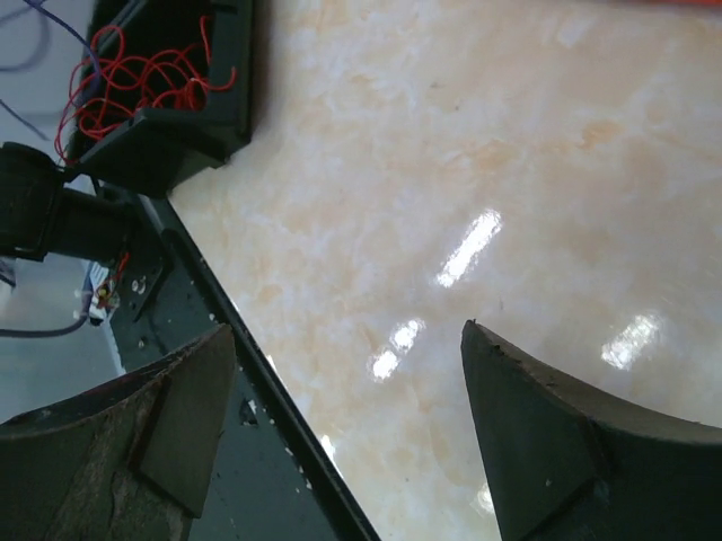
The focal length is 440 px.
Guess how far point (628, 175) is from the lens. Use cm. 17.7 cm
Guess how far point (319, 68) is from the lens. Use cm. 31.3 cm
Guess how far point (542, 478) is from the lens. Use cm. 8.7 cm
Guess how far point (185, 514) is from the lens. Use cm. 10.3 cm
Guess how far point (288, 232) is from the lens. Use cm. 30.0 cm
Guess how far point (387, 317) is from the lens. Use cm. 23.7 cm
